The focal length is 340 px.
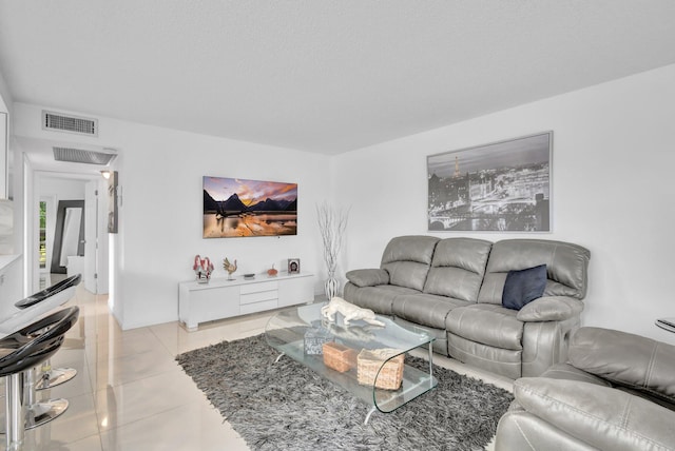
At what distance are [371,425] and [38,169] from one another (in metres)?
6.03

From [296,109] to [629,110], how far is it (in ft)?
9.72

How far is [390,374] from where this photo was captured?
7.25 ft

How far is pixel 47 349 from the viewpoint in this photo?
1737mm

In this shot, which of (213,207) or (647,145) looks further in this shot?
(213,207)

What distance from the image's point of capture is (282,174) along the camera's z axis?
529 cm

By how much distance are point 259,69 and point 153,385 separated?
2589 millimetres

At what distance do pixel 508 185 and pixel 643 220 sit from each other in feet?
3.71

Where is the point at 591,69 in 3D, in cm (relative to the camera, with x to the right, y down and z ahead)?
(201, -124, 269)

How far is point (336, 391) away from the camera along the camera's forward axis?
2490mm

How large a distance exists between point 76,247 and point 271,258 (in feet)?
17.7

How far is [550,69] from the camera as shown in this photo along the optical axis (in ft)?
8.84

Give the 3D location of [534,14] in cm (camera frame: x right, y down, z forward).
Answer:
(116, -125, 201)

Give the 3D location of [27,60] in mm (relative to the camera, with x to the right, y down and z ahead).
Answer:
(-2292, -1222, 2518)

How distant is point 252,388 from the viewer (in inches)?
100

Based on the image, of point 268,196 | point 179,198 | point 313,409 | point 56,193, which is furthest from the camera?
point 56,193

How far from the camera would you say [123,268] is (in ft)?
13.0

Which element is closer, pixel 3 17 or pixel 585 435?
pixel 585 435

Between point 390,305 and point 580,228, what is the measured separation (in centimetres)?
189

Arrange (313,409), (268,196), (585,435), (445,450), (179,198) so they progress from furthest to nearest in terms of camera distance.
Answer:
(268,196)
(179,198)
(313,409)
(445,450)
(585,435)

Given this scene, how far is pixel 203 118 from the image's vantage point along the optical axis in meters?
3.84

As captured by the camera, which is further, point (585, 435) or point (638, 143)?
point (638, 143)

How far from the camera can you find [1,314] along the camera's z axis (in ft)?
9.34
